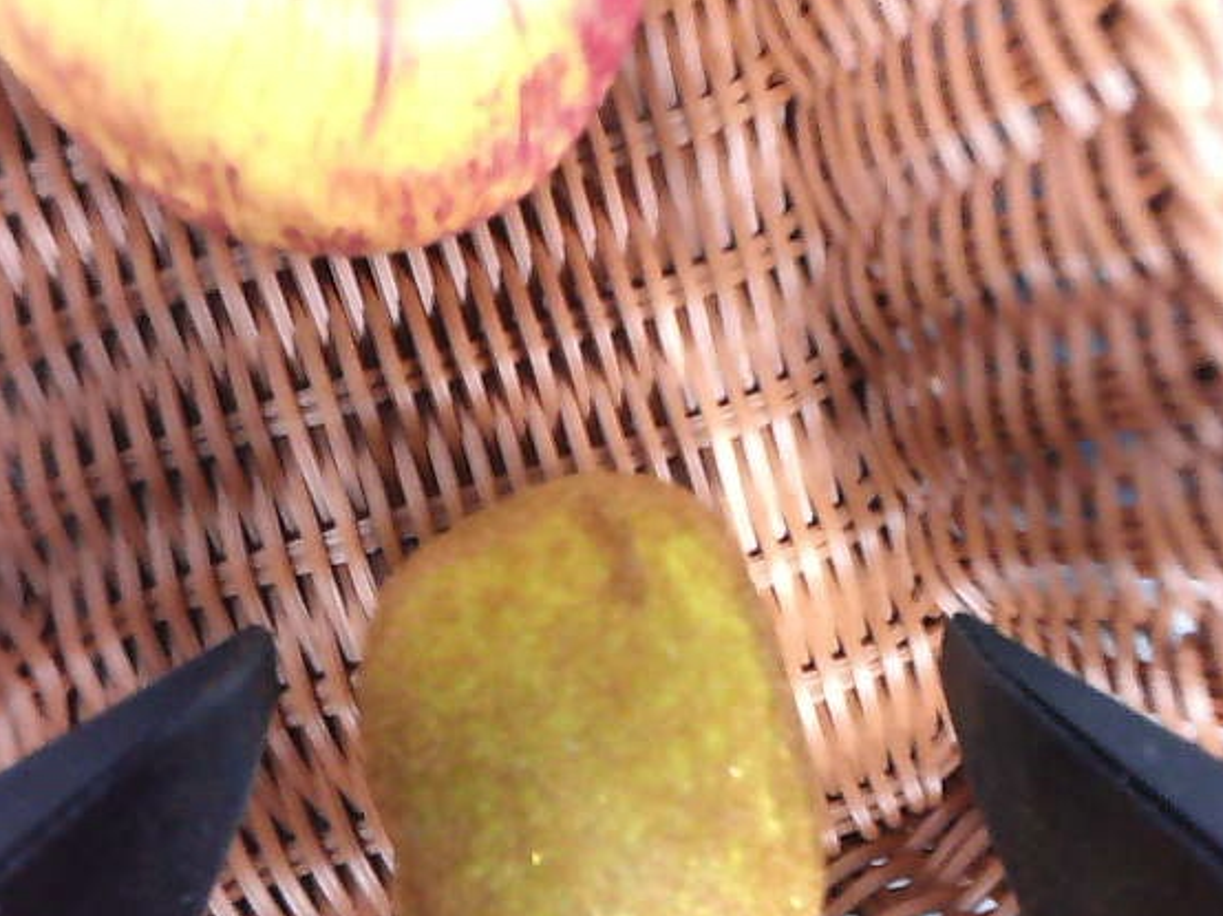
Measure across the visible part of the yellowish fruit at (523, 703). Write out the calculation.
Actual size ~ 5.1 cm
Opposite edges: (360, 703), (793, 703)
Apparent size = 793 - 360 = 433 px
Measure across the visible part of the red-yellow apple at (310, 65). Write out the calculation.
Actual size ~ 6.0 cm
Opposite edges: (7, 65), (619, 65)
Apparent size = 619 - 7 = 612 px
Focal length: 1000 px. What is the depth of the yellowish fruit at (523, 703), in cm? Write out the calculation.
Depth = focal length * actual size / apparent size = 1000 * 5.1 / 433 = 11.8 cm
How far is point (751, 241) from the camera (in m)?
0.158
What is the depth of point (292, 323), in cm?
15.0
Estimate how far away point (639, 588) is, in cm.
11.3
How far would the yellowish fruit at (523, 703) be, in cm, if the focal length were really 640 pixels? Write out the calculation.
Depth = focal length * actual size / apparent size = 640 * 5.1 / 433 = 7.5 cm
